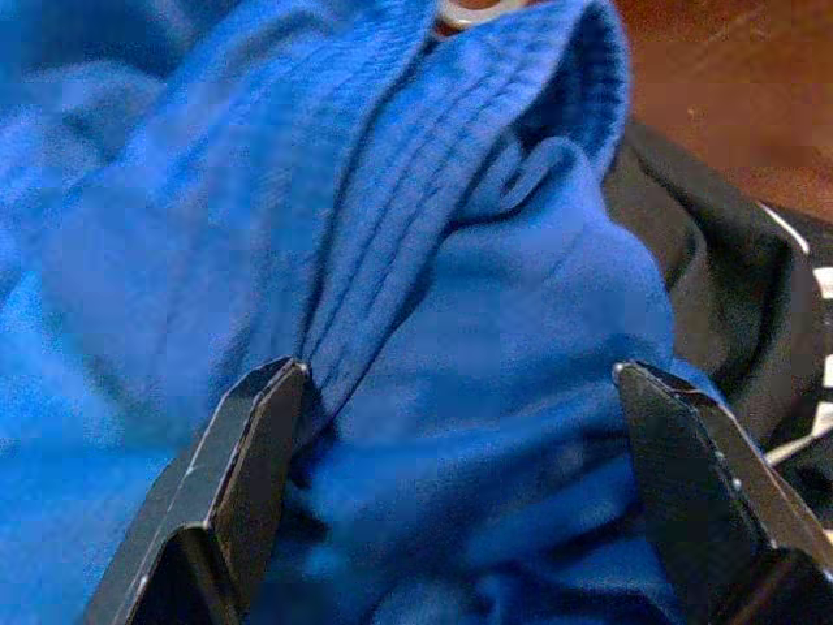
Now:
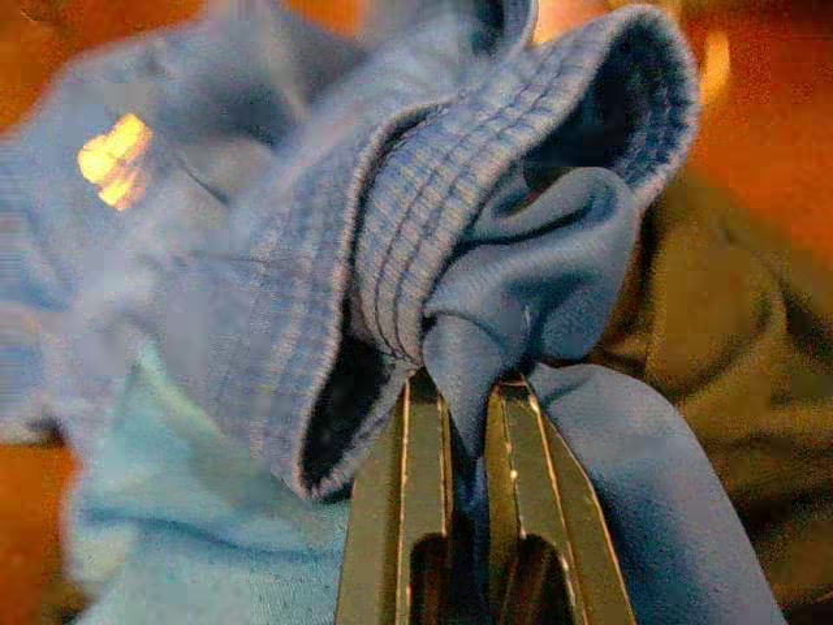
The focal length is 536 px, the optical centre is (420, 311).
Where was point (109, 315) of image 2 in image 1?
out of view
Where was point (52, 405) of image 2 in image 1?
out of view
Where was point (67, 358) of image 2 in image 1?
out of view
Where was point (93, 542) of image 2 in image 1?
out of view
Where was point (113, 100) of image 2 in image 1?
out of view
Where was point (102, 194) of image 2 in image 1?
out of view
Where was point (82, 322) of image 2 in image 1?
out of view
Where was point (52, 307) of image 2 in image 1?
out of view
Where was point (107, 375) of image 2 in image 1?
out of view
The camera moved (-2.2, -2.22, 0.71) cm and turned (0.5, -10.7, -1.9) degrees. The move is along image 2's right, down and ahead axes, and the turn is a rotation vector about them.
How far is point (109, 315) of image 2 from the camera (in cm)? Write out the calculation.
Match in image 1: out of view, so can't triangulate
Depth by eye ≈ 17.2 cm
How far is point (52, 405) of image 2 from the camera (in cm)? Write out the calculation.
Match in image 1: out of view, so can't triangulate
Depth by eye ≈ 17.7 cm
